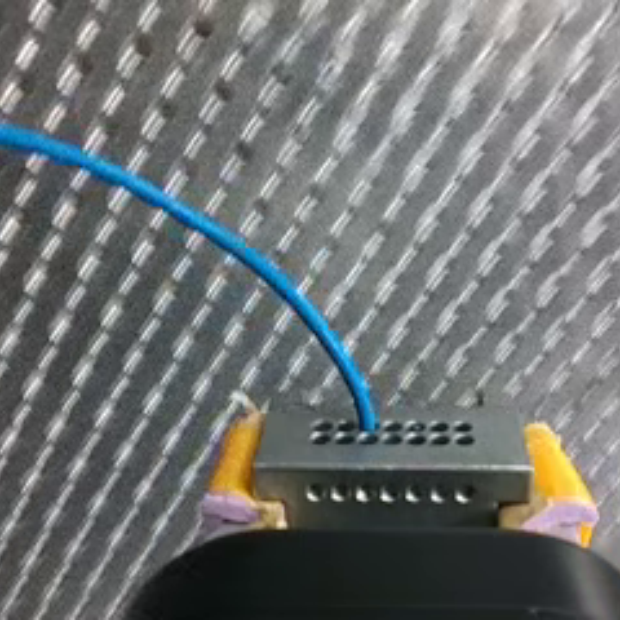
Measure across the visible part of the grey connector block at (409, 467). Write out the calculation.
Real span: about 4.2 cm
Edge pixels: (246, 467), (530, 467)
Span in the image = 530 - 246 = 284 px
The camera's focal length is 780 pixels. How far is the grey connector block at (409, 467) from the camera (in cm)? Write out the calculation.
Distance from the camera = focal length * real span / span in the image = 780 * 4.2 / 284 = 11.5 cm
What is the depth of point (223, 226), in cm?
27.9
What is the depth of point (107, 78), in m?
0.25
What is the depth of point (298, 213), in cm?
27.9
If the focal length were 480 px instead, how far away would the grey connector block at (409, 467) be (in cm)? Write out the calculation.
Distance from the camera = focal length * real span / span in the image = 480 * 4.2 / 284 = 7.1 cm
